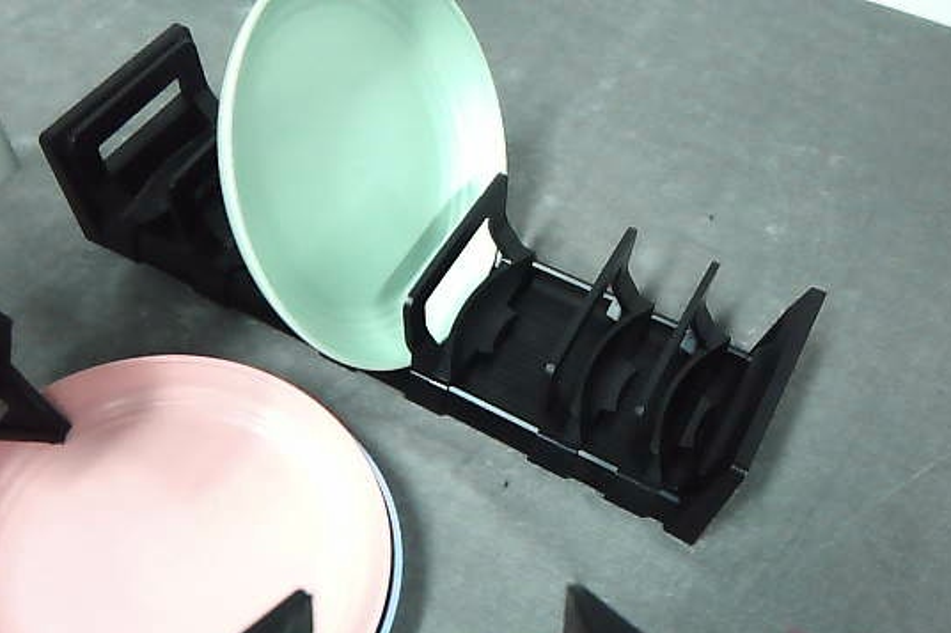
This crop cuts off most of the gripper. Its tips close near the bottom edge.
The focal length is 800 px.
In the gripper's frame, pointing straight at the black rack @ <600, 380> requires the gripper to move down.
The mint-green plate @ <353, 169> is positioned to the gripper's left.
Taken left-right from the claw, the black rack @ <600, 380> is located 9 cm to the right.
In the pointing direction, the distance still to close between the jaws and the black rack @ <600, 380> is 31 cm.
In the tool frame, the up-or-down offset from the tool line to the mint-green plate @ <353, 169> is 4 cm up.
